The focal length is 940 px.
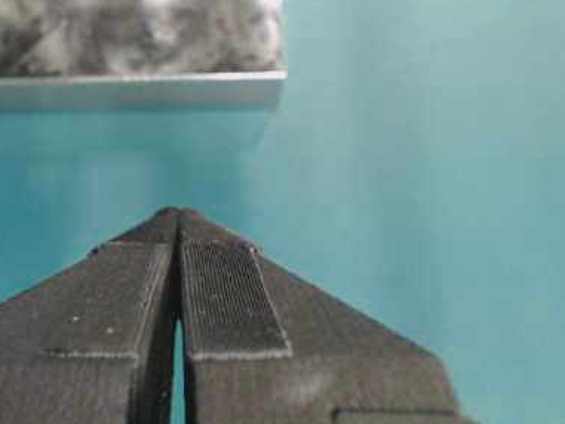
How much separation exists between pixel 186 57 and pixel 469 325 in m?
0.128

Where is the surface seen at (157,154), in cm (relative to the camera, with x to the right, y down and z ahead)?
(-4.3, -2.0, 32.3)

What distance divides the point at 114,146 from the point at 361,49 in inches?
3.73

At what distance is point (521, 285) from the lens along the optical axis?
1.044 ft

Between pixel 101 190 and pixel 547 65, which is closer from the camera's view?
pixel 101 190

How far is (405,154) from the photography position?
0.330m

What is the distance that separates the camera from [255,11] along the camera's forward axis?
1.046 ft

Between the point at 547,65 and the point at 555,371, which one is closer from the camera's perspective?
the point at 555,371

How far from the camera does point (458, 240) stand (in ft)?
1.055

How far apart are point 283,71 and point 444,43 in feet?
0.222

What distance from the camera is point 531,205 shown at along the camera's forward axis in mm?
328

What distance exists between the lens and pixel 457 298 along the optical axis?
31.5 cm

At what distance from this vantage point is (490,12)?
35.0cm

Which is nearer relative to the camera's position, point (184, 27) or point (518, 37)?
point (184, 27)

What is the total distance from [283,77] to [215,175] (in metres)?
0.041

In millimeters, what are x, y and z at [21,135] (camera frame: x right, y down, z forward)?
(-90, -27, 321)

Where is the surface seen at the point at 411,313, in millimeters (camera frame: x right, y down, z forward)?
(42, 33, 312)

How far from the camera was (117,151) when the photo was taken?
0.322 metres

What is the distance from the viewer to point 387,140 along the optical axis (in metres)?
0.331

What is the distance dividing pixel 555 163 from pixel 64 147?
169 mm
